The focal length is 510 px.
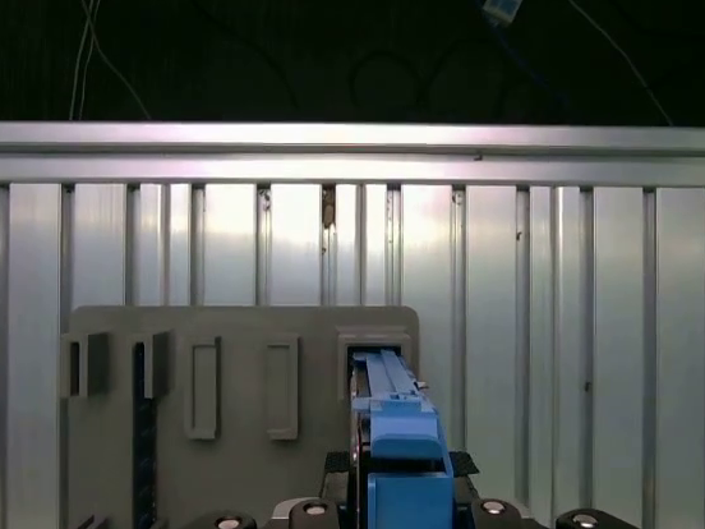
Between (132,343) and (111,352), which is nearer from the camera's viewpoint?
(132,343)

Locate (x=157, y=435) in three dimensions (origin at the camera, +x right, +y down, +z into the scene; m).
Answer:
(-0.115, 0.101, 0.298)

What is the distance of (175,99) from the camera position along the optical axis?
3.823 ft

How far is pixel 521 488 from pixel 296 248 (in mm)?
203

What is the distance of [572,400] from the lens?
30.8 cm

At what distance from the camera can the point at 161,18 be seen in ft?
3.843

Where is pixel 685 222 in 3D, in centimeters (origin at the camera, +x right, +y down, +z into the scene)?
(20.9, -2.6, 31.3)

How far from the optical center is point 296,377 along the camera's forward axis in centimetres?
29.1

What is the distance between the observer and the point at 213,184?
31.4cm

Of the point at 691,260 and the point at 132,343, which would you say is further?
the point at 691,260

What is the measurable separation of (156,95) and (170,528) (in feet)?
3.544

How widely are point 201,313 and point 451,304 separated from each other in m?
0.151

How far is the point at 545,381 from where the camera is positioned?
1.014ft

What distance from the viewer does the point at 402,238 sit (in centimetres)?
31.2

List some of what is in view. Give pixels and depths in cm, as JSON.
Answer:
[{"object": "blue carrier", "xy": [404, 459], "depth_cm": 12.8}, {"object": "holder plate", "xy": [238, 350], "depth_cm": 29.9}]

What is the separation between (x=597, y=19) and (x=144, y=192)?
3.944 feet

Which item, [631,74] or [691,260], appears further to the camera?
[631,74]

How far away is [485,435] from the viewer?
307 millimetres
